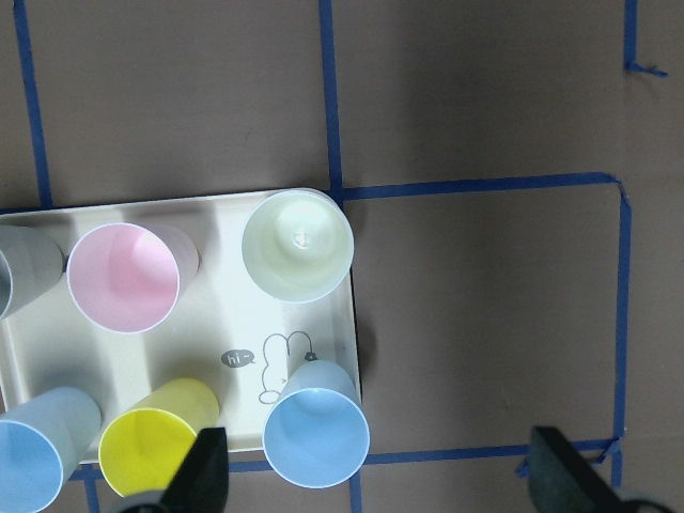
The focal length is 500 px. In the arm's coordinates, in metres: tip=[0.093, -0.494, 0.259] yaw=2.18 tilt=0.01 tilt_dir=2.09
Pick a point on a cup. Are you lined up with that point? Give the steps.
Cup: pixel (316, 435)
Spot straight below the gripper: (359, 290)
Gap right in the image ≈ -0.038 m
Gap up in the image ≈ -0.115 m
Image right, in the arm's axes = (cos(yaw), sin(yaw)) = (cos(2.18), sin(2.18)) = (-0.572, 0.820)
Image up, in the arm's axes = (-sin(yaw), cos(yaw)) = (-0.820, -0.572)
Move = gap right × image right + gap up × image up = -0.038 × (-0.572, 0.820) + (-0.115) × (-0.820, -0.572) = (0.116, 0.035) m
Target = tip + move = (0.093, -0.494) + (0.116, 0.035) = (0.209, -0.459) m
Length of the move = √(0.116² + 0.035²) = 0.121 m
Lined up (within 0.02 m)? 0.121 ≥ 0.02, so no
